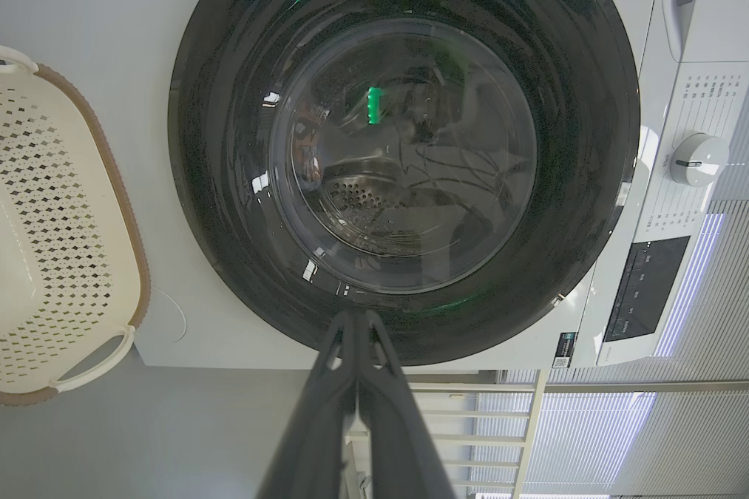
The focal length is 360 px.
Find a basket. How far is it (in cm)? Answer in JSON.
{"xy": [23, 278], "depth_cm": 40.1}
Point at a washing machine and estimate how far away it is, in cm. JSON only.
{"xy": [387, 156], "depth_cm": 38.3}
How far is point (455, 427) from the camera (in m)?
1.662
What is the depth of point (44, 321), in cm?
39.1
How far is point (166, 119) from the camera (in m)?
0.343
